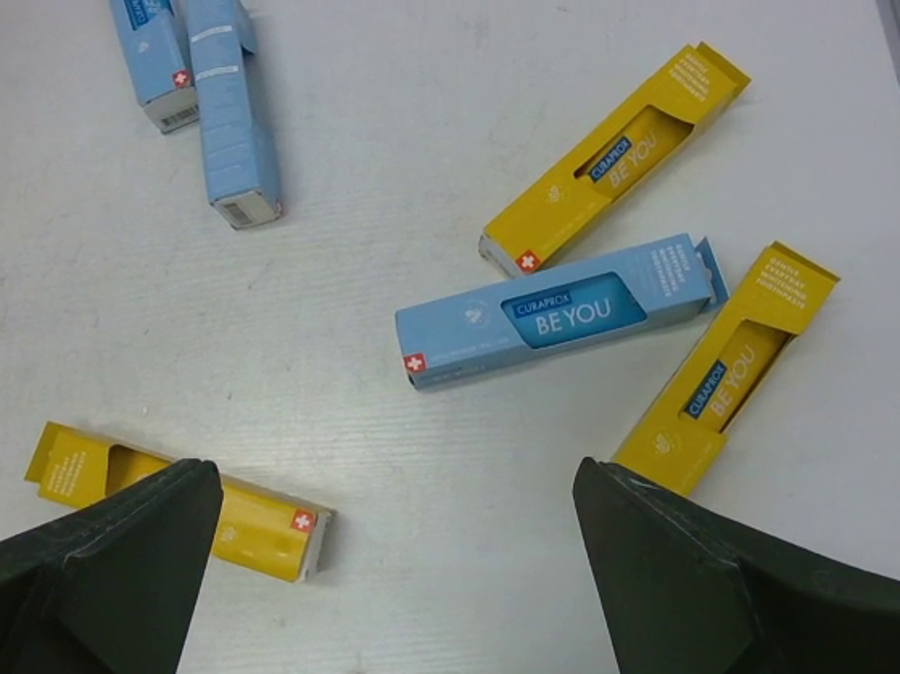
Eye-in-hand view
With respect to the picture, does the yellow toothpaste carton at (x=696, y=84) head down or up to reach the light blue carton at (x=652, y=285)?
Down

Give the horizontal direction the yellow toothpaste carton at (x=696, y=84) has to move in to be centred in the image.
Left

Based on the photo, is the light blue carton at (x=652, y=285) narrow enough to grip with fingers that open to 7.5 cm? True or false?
True

